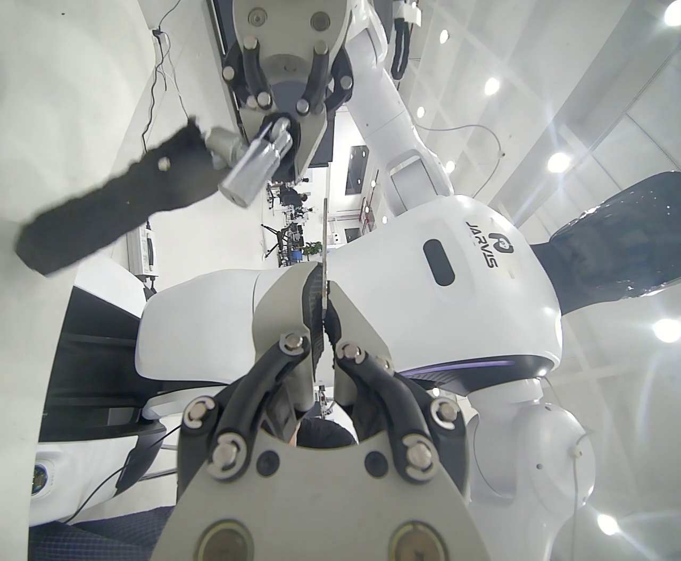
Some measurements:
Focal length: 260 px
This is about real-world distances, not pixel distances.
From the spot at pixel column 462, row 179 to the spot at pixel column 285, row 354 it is 608.5 cm.
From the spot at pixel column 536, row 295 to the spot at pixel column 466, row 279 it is 9.1 cm.
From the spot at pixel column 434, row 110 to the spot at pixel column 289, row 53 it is 660.9 cm.
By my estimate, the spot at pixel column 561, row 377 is 362.5 cm from the camera.
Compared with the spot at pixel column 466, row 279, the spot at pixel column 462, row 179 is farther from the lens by 474.9 cm.
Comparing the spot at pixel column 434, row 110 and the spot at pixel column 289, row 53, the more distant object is the spot at pixel column 434, row 110.
